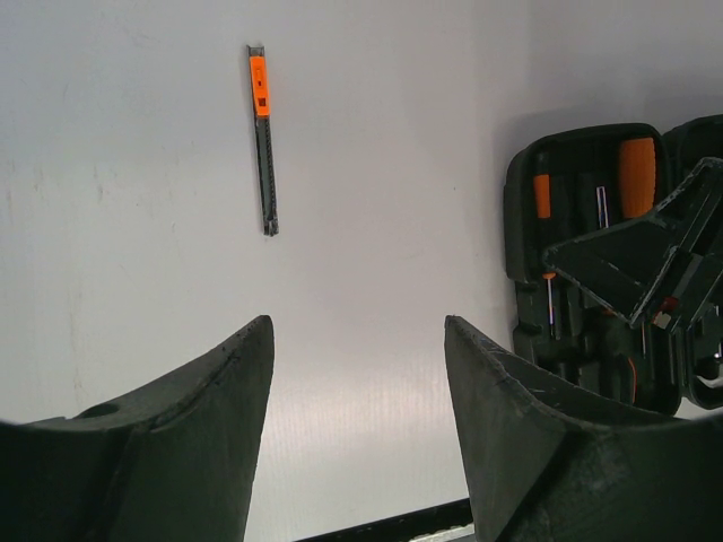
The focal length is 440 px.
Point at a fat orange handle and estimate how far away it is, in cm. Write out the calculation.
Pixel: (636, 151)
Opposite edges: (619, 178), (655, 178)
Span in pixels = 655 − 619 = 36 px
Real span ≈ 2.7 cm
Depth = focal length × real span ÷ span in pixels = 440 × 2.7 ÷ 36 = 33.0 cm
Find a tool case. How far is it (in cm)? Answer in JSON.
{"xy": [646, 367], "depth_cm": 36.9}
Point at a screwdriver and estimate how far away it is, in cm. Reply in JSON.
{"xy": [540, 181], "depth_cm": 32.7}
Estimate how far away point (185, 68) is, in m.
0.279
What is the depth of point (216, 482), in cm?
9.1
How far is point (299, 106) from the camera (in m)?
0.301
